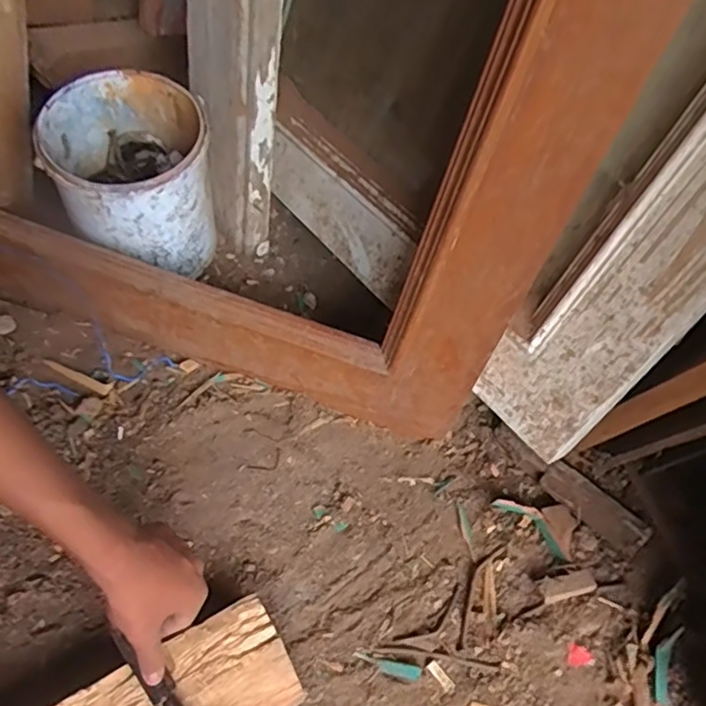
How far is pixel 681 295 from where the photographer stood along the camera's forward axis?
0.524m

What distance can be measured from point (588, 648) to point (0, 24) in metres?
0.887

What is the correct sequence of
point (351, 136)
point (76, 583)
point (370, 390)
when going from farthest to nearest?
point (351, 136) > point (370, 390) > point (76, 583)

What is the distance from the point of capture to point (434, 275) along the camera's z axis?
0.571 m

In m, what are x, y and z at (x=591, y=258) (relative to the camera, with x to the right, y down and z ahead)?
(0.209, -0.082, 0.565)

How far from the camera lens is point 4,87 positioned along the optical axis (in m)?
0.718

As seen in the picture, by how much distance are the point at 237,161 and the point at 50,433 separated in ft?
1.238

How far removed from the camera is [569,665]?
23.04 inches

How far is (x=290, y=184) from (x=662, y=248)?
1.529 ft

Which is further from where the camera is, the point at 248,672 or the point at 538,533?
the point at 538,533

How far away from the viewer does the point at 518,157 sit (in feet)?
1.607

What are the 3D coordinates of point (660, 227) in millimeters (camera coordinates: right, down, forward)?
(248, -100, 526)

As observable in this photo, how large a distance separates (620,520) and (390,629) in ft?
0.937

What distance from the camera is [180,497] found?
62.5cm

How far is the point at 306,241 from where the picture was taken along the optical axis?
2.930ft

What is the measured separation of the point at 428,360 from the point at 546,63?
290 millimetres

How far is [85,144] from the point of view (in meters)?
0.746

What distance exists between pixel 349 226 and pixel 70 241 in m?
0.320

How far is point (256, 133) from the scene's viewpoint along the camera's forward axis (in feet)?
2.362

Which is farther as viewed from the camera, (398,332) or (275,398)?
(275,398)

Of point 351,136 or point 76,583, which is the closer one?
point 76,583

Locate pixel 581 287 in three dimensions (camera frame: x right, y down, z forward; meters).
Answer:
(0.205, -0.058, 0.579)

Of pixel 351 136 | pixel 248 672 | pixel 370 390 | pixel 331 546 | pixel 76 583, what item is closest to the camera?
pixel 248 672
